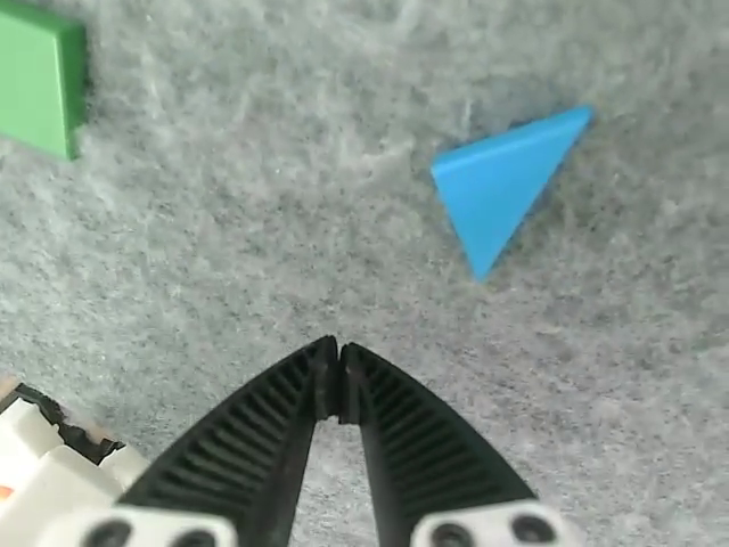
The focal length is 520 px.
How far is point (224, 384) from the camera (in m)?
0.203
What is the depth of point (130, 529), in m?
0.072
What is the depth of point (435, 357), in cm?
17.0
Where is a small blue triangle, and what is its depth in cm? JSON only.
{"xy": [507, 184], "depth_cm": 12.0}
